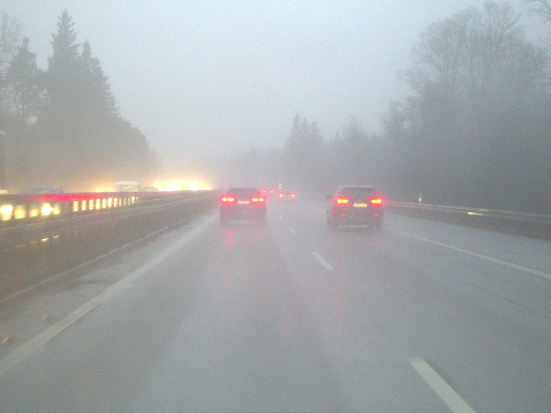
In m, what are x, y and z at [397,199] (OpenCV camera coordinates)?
(4.33, -0.27, 41.87)

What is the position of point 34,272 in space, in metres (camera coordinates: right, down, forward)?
(-3.64, 0.99, 17.80)

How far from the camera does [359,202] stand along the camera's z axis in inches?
1649

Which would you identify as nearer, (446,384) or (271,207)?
(446,384)

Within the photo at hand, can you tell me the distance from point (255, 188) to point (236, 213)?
123 centimetres

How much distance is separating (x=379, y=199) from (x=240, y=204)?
6614 mm

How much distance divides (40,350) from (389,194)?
3168 centimetres

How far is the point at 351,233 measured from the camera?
41816mm

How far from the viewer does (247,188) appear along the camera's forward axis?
151ft

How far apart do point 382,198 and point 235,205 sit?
22.3 ft

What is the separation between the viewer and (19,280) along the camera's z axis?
16197 millimetres

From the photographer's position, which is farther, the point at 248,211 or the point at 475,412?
the point at 248,211

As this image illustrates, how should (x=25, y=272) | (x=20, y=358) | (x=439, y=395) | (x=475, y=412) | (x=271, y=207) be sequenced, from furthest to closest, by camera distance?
(x=271, y=207) → (x=25, y=272) → (x=20, y=358) → (x=439, y=395) → (x=475, y=412)

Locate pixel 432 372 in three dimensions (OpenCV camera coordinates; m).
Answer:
(1.33, 1.40, 10.02)

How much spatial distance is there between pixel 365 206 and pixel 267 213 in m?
5.47

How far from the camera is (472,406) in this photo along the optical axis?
334 inches

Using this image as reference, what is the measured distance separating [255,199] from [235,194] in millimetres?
797

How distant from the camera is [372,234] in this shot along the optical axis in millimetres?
41851

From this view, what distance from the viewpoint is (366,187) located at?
137 feet

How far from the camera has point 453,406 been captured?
8.43m

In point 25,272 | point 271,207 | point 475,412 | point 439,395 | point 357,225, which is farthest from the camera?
point 271,207

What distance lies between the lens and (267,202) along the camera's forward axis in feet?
151
